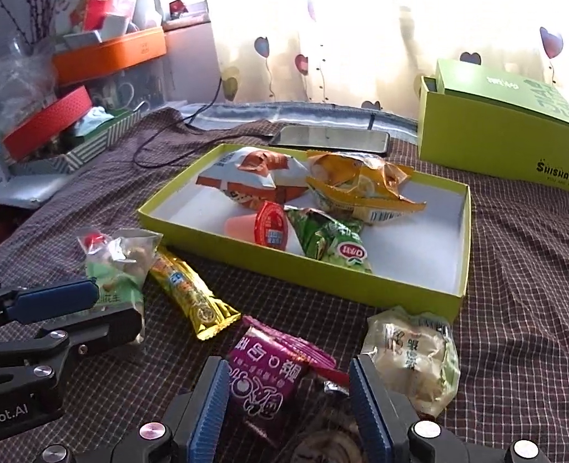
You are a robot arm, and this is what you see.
Q1. Where in the image do you see the purple packet, and how far from the camera (in millimeters)?
A1. [270, 374], 164 mm

